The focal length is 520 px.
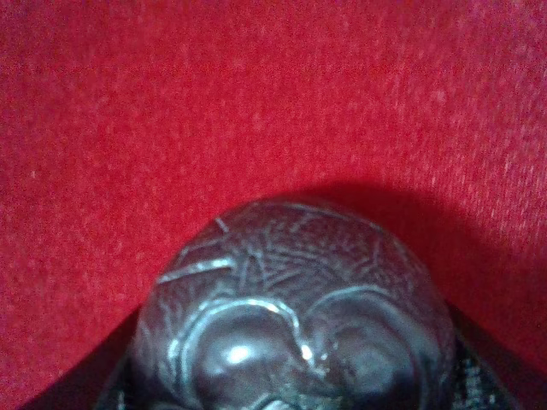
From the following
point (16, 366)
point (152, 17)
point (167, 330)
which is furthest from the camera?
point (16, 366)

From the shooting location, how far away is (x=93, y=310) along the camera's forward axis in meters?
0.139

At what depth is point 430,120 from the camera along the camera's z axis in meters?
0.123

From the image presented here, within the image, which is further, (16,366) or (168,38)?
(16,366)

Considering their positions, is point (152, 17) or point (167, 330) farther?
point (152, 17)

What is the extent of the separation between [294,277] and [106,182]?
69mm

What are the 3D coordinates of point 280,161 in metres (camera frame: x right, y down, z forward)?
(0.001, -0.011, 0.126)

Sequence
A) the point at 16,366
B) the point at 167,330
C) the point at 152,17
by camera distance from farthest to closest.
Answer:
the point at 16,366
the point at 152,17
the point at 167,330

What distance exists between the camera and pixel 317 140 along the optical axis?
125 mm

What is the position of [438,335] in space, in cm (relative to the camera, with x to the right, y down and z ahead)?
(2.6, 2.1, 8.4)

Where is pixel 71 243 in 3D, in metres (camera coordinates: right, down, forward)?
(-0.052, 0.009, 0.134)

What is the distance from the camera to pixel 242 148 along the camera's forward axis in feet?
0.413

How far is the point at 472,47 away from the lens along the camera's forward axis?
0.389 ft

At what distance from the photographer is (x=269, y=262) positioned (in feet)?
0.265

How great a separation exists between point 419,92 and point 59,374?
0.394ft

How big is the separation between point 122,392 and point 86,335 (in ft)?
0.218

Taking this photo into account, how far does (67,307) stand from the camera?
139 millimetres

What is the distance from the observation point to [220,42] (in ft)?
0.392

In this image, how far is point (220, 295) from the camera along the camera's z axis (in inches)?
3.13

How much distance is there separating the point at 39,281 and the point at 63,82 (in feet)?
0.171

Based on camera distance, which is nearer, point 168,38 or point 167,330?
point 167,330
